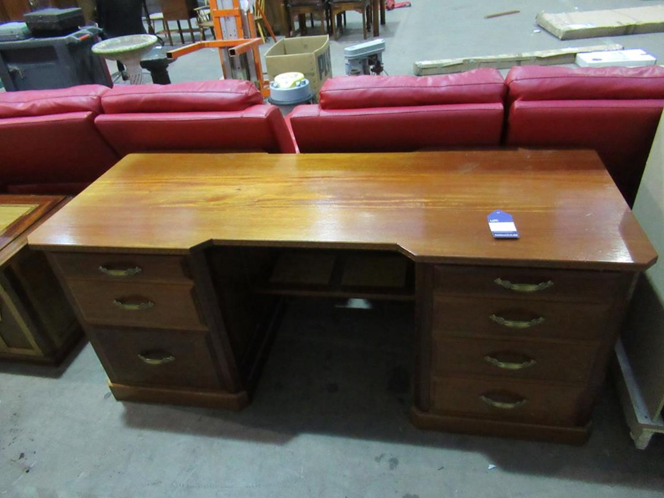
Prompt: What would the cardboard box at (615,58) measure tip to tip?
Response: 0.5m.

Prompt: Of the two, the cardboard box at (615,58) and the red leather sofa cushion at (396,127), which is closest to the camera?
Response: The red leather sofa cushion.

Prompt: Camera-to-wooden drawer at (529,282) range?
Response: 1.7m.

